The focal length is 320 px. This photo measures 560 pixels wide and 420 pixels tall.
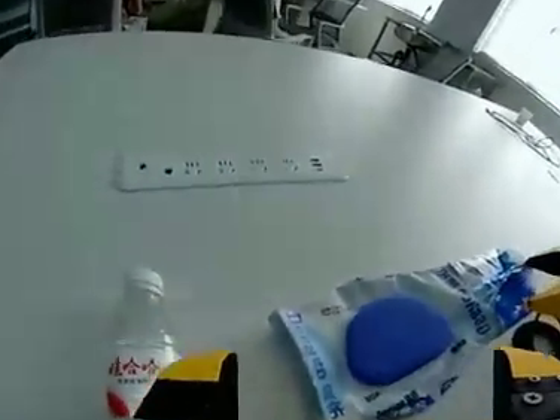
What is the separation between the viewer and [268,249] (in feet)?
1.015

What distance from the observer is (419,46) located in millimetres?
2407

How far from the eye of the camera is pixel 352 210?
0.380 meters

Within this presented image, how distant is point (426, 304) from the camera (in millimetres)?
273

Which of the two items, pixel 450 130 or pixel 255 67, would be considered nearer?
pixel 255 67

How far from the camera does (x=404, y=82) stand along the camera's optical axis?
2.961ft

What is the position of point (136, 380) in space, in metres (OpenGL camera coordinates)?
(-0.089, -0.093, -0.148)

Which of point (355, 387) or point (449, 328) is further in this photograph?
point (449, 328)

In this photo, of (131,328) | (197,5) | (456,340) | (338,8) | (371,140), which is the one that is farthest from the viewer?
(197,5)

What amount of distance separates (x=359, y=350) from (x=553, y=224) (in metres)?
0.628

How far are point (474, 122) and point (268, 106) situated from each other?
2.367ft

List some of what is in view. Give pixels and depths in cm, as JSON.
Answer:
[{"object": "red label", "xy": [137, 359], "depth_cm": 15.7}]

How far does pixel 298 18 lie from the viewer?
112.10 inches

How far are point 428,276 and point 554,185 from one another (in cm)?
83.3

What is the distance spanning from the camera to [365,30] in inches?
111.35

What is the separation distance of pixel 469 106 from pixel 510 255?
2.845ft

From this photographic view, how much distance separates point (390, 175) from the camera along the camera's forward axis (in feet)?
1.519

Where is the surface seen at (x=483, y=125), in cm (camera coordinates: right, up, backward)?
(66.0, 29.3, -86.1)
